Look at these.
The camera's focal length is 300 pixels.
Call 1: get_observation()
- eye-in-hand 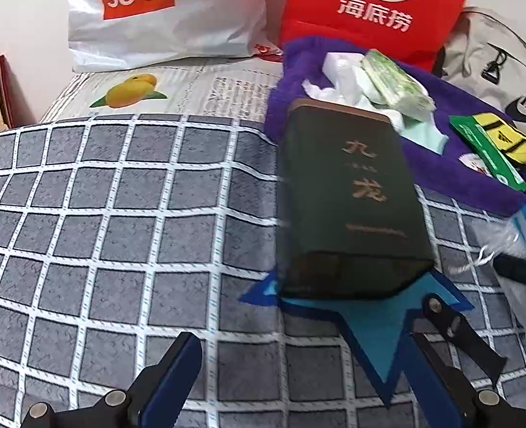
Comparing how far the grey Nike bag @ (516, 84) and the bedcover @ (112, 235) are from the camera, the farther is the grey Nike bag.
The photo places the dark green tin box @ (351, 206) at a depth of 144 mm.
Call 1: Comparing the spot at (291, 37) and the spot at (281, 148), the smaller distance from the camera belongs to the spot at (281, 148).
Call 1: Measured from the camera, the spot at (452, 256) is 206 mm away.
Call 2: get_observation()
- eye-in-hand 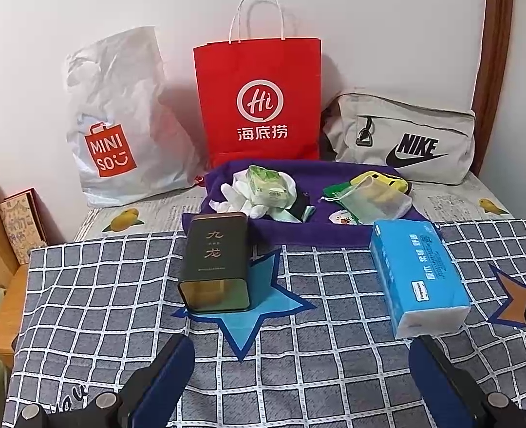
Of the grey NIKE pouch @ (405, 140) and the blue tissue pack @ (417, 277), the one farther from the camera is the grey NIKE pouch.
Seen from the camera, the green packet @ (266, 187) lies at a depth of 451 mm.
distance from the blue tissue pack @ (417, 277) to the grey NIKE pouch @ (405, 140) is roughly 347 mm
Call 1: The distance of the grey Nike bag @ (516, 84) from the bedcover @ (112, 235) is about 549 mm.
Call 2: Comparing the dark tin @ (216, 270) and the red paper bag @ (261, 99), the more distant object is the red paper bag.
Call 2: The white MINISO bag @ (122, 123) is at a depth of 447 mm.
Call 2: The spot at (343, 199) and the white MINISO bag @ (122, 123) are 394 mm apart.
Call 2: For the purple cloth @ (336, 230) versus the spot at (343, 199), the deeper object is the spot at (343, 199).
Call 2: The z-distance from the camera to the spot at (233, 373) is 278 mm.
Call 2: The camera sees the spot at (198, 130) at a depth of 669 mm.
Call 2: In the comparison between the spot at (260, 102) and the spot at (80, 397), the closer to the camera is the spot at (80, 397).
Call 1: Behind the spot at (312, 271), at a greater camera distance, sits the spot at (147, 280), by 25 mm.
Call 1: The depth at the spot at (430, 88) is 349 mm.
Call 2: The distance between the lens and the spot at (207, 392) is 261 mm.
